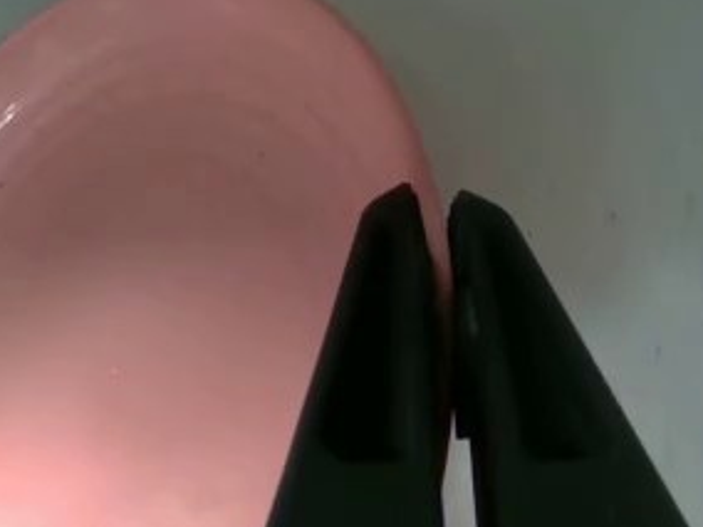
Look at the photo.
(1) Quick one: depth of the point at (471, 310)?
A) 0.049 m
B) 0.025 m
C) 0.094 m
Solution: C
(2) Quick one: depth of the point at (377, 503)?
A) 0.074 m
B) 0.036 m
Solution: A
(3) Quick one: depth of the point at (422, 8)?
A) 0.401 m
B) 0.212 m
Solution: B
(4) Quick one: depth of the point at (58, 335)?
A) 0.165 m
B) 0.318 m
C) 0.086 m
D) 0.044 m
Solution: A
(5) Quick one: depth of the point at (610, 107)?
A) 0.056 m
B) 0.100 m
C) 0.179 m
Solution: C
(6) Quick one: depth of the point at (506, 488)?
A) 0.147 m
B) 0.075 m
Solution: B
